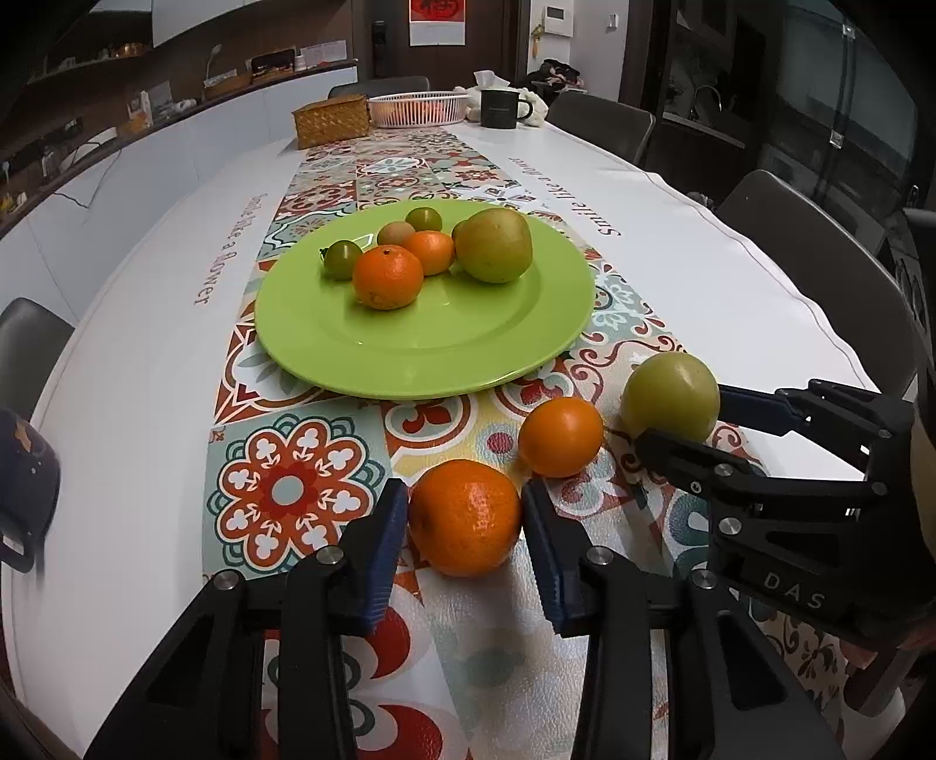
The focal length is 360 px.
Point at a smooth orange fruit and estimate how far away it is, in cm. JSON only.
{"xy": [561, 436], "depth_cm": 13.2}
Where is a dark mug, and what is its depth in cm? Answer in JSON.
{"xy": [499, 108], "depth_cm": 59.1}
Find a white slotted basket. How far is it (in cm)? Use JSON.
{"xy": [419, 108], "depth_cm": 59.4}
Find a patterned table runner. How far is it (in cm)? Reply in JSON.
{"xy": [292, 485], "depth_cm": 14.5}
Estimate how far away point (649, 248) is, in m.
0.287
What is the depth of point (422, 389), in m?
0.152
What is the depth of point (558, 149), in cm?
51.9
